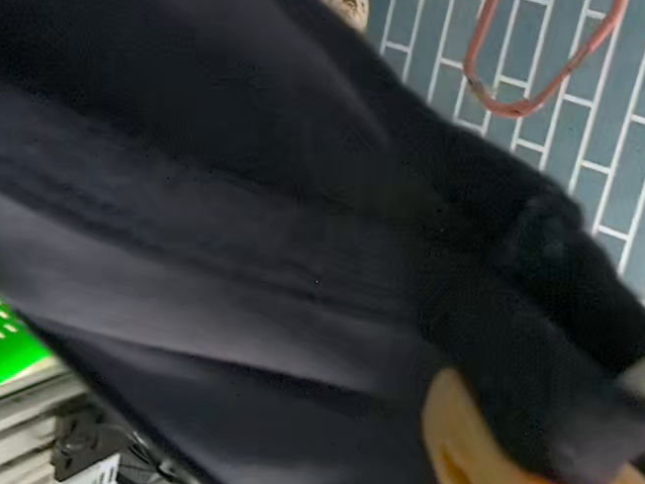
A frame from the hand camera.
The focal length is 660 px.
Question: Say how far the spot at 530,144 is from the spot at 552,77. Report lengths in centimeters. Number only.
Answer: 7.9

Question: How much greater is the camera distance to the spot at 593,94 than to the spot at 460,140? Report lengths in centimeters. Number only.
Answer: 63.2

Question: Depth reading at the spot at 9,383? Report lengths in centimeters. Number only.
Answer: 58.7

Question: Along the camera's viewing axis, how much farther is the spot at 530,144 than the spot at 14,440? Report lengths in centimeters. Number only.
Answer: 16.6

